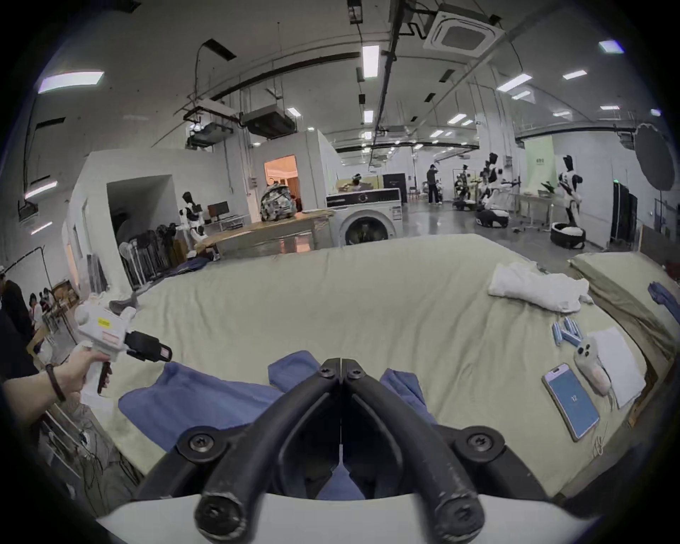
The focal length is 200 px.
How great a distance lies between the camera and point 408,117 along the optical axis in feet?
18.38

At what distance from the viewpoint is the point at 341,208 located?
4.819ft

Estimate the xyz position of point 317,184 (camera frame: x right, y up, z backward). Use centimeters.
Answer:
(-68.8, 264.8, -568.9)

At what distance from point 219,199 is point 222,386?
624.8 cm

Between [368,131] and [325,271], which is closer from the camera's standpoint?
[325,271]

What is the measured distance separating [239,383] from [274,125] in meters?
6.12

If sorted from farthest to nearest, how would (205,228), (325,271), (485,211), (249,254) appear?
1. (205,228)
2. (485,211)
3. (249,254)
4. (325,271)

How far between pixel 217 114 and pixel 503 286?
5691 millimetres

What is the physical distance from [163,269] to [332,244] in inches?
190.08

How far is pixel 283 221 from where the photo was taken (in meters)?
1.27

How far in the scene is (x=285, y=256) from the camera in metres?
1.06

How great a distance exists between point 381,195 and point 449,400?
1.41 m

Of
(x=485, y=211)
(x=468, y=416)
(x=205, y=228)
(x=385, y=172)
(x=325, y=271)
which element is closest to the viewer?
(x=468, y=416)

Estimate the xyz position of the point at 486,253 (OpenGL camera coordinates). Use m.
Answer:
(0.620, 0.080, -0.704)

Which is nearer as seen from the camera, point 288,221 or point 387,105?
point 288,221

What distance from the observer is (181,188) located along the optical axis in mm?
3734

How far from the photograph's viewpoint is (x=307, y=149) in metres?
5.27

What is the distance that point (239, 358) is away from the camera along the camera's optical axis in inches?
15.24

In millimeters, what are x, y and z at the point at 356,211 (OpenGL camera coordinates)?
(121, 453, -1463)

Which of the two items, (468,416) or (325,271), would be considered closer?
(468,416)

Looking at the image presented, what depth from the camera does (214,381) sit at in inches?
11.99

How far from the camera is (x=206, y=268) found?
109.3cm

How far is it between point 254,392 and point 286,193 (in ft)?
4.50
